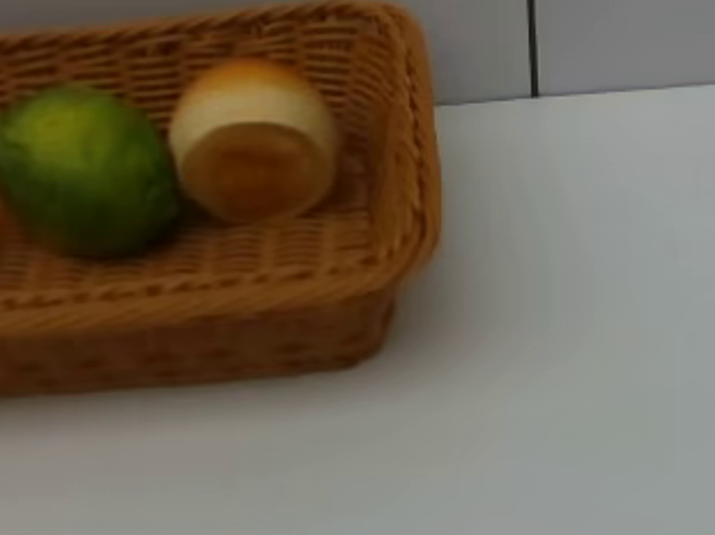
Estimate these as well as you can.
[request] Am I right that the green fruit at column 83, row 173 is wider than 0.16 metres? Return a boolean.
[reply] false
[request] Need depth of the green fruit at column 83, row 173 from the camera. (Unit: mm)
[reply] Looks like 554 millimetres.
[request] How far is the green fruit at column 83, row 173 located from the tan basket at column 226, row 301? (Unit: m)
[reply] Roughly 0.114 metres in a straight line.
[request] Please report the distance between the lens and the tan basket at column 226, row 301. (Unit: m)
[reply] Around 0.486 metres.
